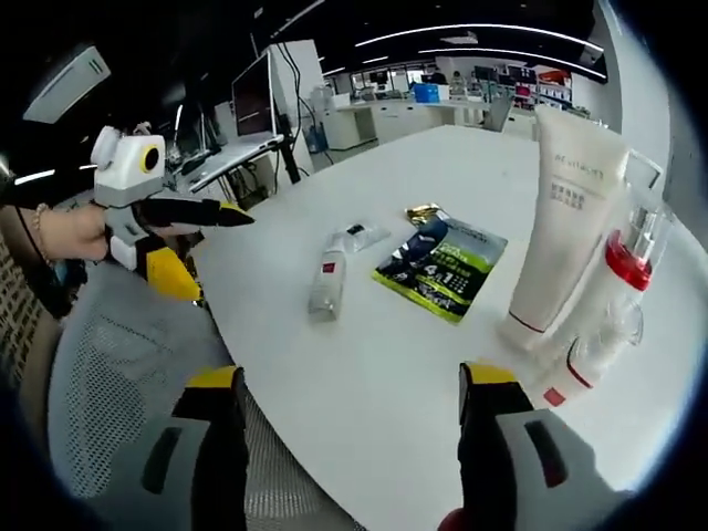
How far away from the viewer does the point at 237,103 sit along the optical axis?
57.8 centimetres

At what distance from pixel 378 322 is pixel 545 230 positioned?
6.55 inches

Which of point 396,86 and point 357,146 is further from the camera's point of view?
point 396,86

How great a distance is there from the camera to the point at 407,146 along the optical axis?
66.7 centimetres

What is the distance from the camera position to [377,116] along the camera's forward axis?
8.463ft

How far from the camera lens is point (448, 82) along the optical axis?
3.63 metres

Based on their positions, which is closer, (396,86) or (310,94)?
(310,94)

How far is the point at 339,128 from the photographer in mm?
3176

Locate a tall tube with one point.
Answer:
[559, 221]

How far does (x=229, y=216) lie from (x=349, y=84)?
5.81 m

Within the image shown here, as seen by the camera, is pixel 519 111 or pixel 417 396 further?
pixel 519 111

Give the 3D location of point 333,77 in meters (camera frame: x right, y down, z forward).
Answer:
(-0.427, -4.389, 4.162)

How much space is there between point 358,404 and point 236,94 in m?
0.89

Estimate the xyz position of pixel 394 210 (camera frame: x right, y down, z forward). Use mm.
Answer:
(70, -89, 372)

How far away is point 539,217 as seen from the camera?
0.11m

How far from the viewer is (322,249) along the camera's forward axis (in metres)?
0.33

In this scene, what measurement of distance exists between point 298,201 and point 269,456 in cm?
45.7

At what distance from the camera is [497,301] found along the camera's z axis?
0.665ft
